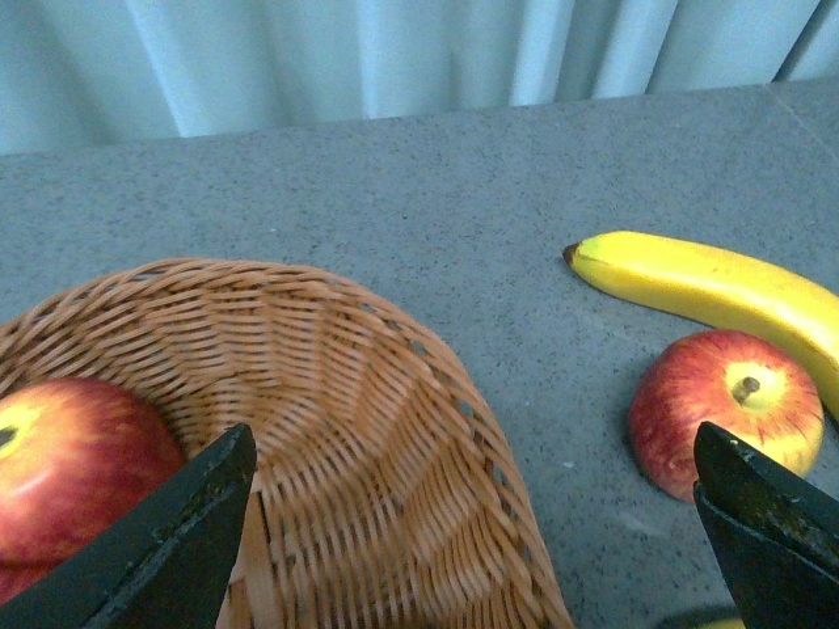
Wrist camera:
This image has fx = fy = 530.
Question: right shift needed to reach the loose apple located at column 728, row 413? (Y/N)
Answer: Y

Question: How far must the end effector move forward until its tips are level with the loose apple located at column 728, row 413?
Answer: 0.076 m

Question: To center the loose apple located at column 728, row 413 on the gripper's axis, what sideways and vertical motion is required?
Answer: 0.109 m to the right and 0.060 m down

